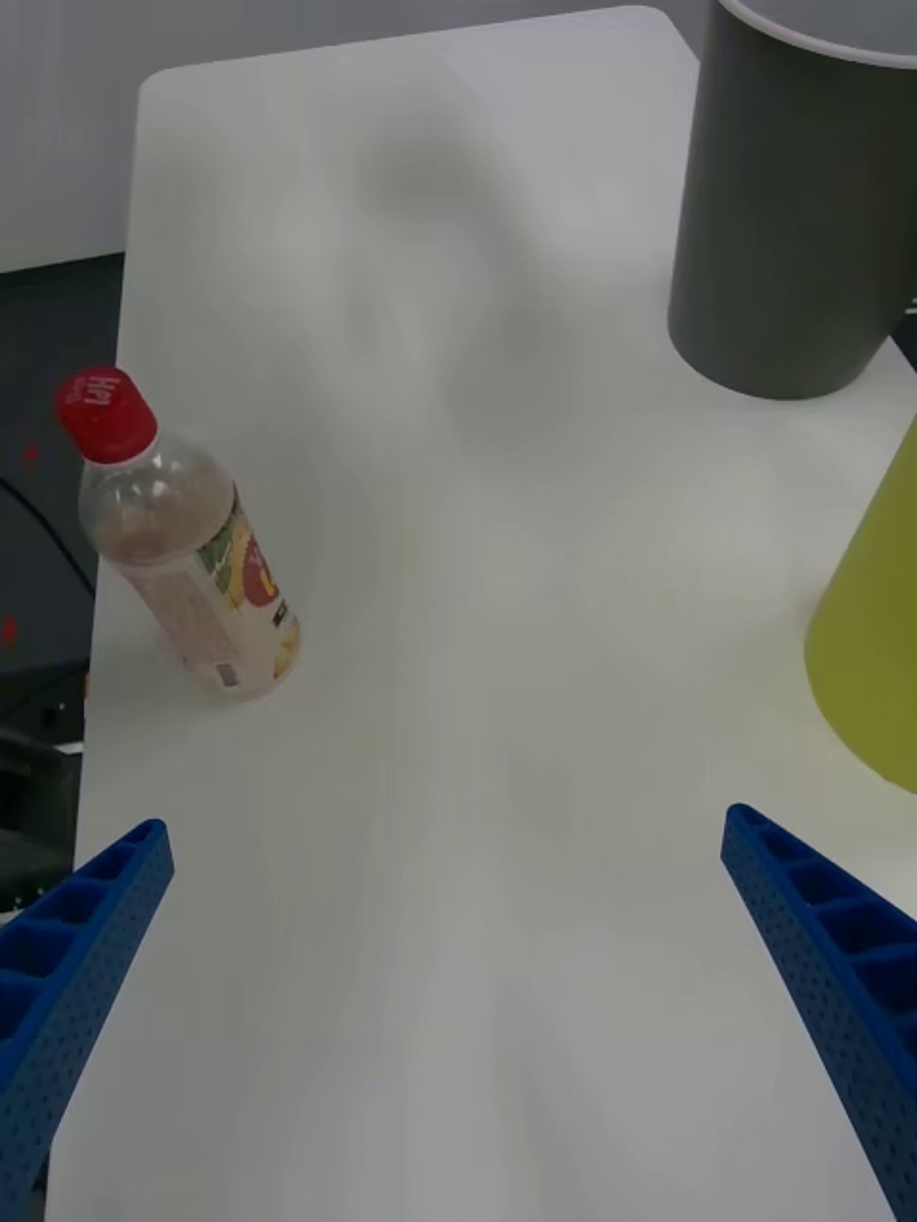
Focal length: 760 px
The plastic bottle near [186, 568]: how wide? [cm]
~6.6 centimetres
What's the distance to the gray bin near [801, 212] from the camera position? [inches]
~16.7 inches
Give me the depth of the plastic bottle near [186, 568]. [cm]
~33.3 centimetres
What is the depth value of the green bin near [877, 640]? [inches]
~14.1 inches
